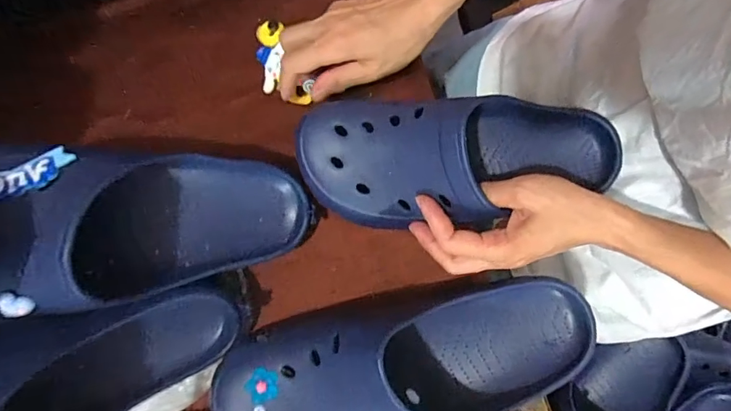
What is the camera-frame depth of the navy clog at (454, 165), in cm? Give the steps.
Opposite edges: (298, 163), (622, 163)
Actual size across the line of sight ≈ 25.7 cm
Size in pixels = 622 − 298 = 324 px
Focal length ≈ 470 px
Depth = focal length × actual size ÷ size in pixels = 470 × 25.7 ÷ 324 = 37.3 cm
